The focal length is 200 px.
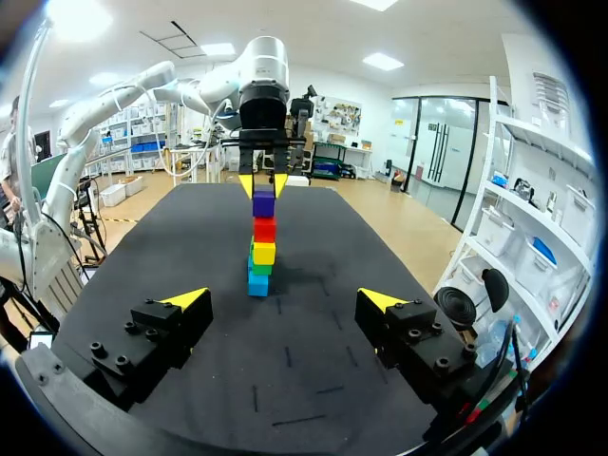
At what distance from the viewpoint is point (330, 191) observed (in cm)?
83.7

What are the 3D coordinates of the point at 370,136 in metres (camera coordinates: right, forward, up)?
(1.960, 4.397, 2.111)

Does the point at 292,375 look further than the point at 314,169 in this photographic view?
No

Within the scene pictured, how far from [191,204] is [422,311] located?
2.137 ft

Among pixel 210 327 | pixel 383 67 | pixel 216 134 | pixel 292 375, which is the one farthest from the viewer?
pixel 383 67

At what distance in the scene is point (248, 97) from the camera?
0.25 m

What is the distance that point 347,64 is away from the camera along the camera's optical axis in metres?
3.14

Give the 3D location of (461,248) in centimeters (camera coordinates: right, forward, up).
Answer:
(122.9, 105.3, -19.6)

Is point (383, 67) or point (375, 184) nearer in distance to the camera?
point (383, 67)

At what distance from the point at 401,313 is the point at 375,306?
0.02 meters

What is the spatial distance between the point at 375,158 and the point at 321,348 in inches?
205.07

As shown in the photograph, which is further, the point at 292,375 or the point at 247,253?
the point at 247,253

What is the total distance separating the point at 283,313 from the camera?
0.28 m

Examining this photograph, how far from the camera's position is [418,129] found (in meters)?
3.40

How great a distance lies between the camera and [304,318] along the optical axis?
27.3 centimetres

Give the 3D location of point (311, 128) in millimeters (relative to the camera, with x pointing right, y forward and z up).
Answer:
(429, 3942, 1970)

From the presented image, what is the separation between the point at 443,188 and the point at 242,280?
3993 mm

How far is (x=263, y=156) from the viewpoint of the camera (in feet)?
12.71

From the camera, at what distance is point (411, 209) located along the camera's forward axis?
3036 mm

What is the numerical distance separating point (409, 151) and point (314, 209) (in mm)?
4361

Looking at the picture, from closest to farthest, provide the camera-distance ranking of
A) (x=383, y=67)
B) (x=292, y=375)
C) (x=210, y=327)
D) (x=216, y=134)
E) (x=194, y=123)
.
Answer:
(x=292, y=375) → (x=210, y=327) → (x=216, y=134) → (x=383, y=67) → (x=194, y=123)

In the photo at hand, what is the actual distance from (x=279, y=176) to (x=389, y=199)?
360.8cm

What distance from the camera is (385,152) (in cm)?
461.4
